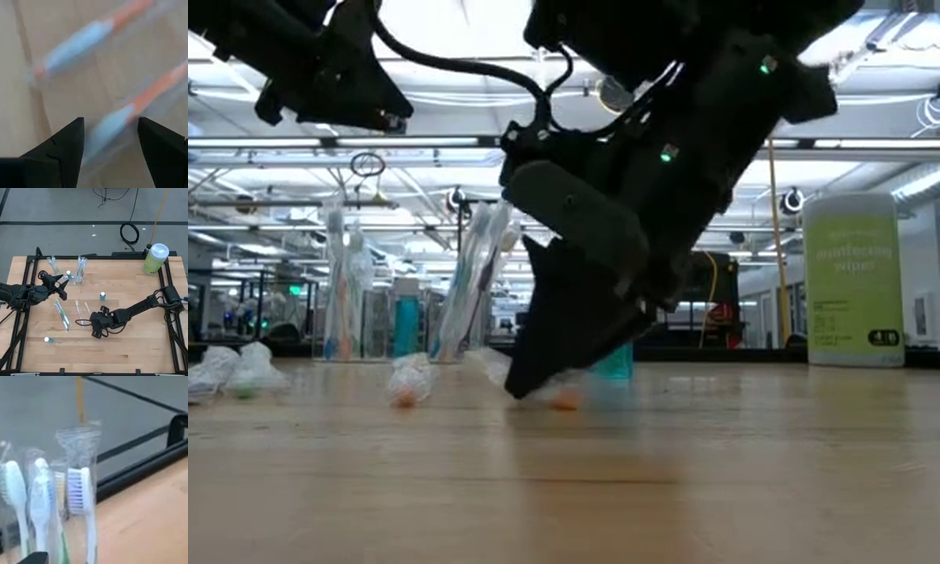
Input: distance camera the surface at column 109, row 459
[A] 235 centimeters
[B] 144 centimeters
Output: [A]
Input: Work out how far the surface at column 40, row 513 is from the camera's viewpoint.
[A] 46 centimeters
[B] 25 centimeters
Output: [B]
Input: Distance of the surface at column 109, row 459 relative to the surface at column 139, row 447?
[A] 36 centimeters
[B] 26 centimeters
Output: [B]
